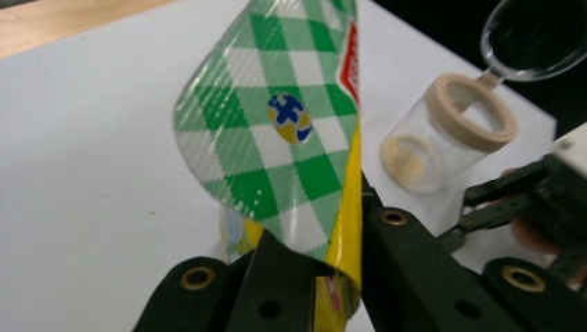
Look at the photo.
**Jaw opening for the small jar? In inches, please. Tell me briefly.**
Looks like 2.9 in.

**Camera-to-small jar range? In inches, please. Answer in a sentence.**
That's 9.4 in.

